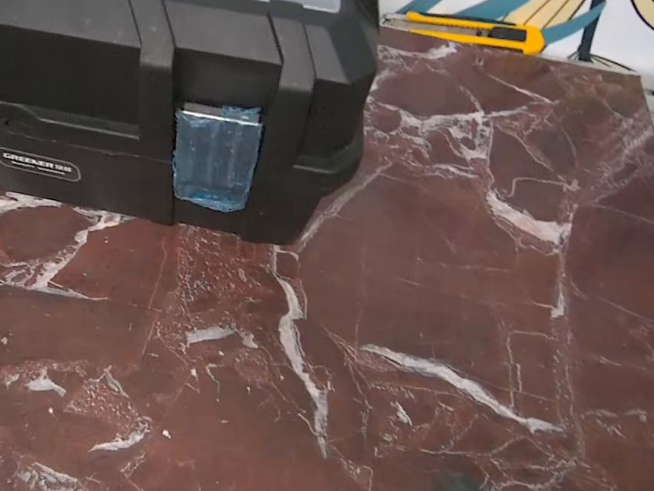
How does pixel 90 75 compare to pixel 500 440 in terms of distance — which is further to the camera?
pixel 500 440

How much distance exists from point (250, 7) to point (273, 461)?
24.9 cm

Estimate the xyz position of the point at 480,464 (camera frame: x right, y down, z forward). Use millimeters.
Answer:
(89, 127, 369)

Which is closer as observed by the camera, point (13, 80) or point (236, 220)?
point (13, 80)

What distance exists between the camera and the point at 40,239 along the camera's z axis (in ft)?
1.133

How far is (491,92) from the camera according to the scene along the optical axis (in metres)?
0.540

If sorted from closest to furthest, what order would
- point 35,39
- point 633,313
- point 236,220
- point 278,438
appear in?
point 35,39 → point 278,438 → point 236,220 → point 633,313

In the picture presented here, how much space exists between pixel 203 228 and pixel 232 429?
5.47 inches

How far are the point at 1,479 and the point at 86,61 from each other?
0.772 ft

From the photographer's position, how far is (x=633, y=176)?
52.7cm

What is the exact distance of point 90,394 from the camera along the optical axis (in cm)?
31.0

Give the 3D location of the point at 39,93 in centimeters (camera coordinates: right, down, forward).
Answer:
(-16.3, -8.2, 25.9)

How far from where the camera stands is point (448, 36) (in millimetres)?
567

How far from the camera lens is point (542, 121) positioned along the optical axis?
53.6 cm

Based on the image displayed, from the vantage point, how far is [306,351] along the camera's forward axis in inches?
14.49

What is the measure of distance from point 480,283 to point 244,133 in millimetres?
236

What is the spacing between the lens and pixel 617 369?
1.412ft

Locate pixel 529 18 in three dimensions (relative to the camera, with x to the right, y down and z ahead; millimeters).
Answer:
(195, -217, 586)

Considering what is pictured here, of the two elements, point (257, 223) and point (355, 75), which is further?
point (257, 223)

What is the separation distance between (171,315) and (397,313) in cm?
16.4

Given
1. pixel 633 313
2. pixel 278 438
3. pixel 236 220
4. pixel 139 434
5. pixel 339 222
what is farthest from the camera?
pixel 633 313

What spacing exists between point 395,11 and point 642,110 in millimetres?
243

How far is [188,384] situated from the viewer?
0.333 metres
